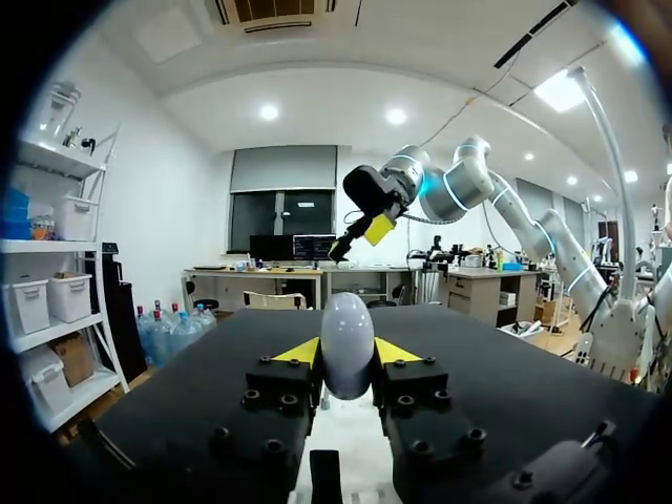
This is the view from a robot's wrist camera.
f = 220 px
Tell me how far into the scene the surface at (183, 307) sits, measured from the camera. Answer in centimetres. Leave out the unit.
202.3

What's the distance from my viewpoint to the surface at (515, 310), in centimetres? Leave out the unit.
170.1

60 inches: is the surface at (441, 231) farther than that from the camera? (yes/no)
Yes

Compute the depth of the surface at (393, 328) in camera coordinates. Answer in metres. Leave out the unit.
0.502

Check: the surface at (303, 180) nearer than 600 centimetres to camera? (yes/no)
Yes

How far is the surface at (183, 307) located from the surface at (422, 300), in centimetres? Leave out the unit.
285.1

